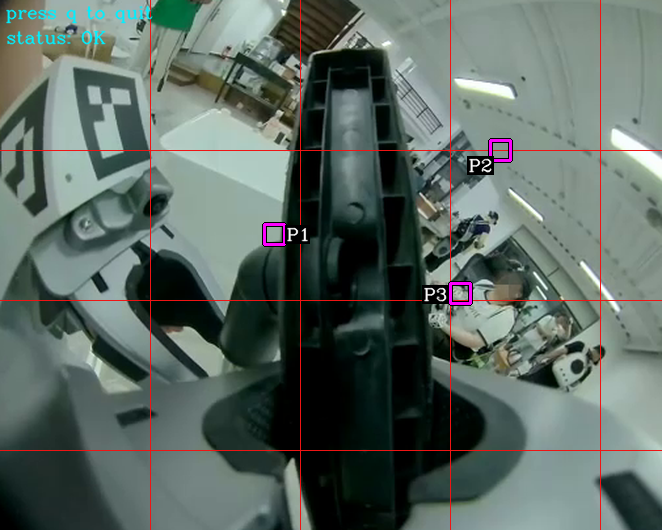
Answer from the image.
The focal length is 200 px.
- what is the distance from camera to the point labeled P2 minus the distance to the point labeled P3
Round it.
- 1.79 m
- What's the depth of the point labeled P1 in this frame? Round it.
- 0.99 m
